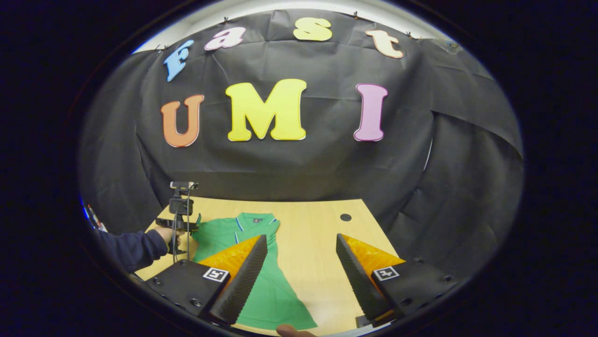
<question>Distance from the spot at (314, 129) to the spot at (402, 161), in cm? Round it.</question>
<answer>Approx. 53 cm</answer>
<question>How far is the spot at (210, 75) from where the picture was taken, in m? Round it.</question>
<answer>Approx. 0.46 m</answer>
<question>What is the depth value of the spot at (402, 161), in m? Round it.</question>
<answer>Approx. 0.68 m</answer>
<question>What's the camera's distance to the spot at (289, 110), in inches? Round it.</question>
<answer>Approx. 23 in</answer>
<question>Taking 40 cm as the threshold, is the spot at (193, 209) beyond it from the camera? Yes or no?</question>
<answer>Yes</answer>
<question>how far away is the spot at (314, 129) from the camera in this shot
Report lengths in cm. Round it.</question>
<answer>Approx. 61 cm</answer>
